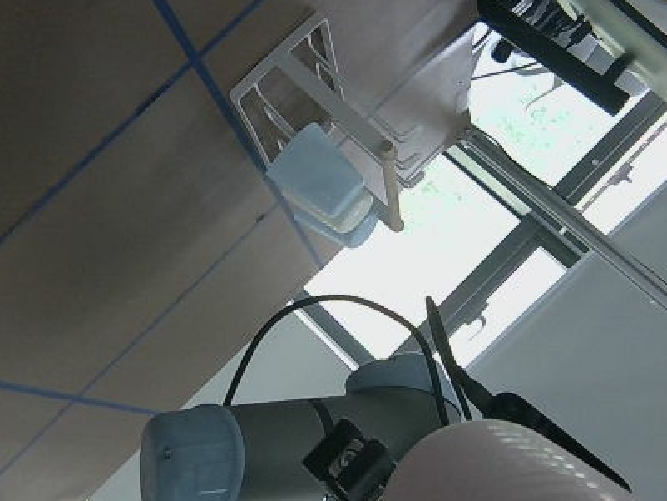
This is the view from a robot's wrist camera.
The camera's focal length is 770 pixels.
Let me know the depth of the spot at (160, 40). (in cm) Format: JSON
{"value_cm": 66.9}
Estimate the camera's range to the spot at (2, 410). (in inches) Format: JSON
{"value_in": 36.2}
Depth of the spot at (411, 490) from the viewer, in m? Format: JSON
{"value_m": 0.188}
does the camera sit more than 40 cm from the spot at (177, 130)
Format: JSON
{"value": true}
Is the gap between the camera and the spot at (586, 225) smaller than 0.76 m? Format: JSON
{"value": false}
